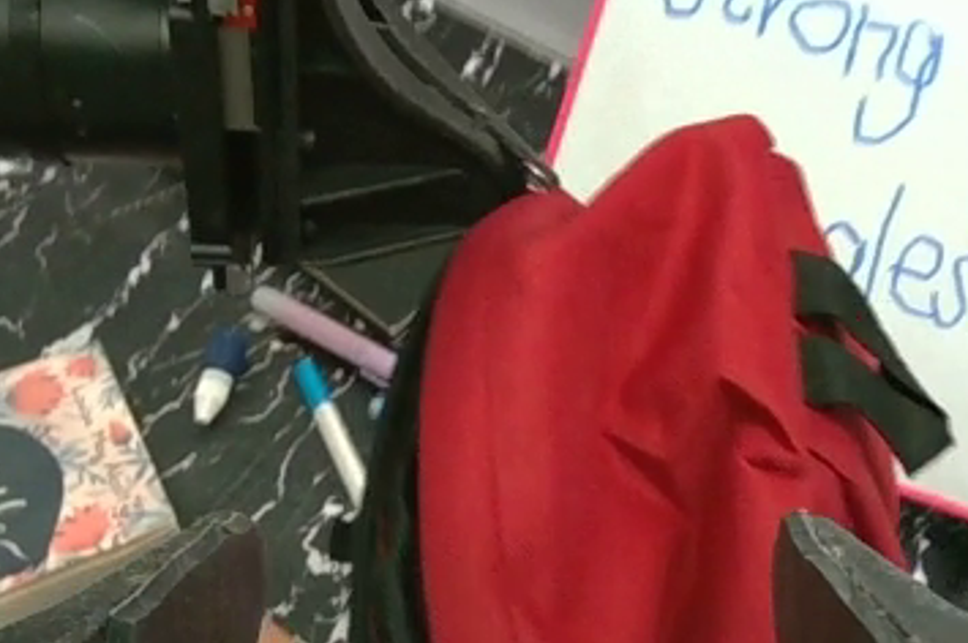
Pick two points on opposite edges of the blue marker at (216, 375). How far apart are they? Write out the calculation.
Physical size ≈ 5.0 cm
Opposite edges: (194, 413), (242, 334)
Size in pixels = √((242 - 194)² + (413 - 334)²) = 92 px
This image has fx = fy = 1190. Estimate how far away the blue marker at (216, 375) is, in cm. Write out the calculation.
Distance = focal length · physical size / size in pixels = 1190 · 5.0 / 92 = 64.7 cm
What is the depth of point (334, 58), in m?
0.291
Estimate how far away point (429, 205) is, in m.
0.338
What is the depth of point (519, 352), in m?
0.235
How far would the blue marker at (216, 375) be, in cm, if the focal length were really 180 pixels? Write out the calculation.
Distance = focal length · physical size / size in pixels = 180 · 5.0 / 92 = 9.8 cm
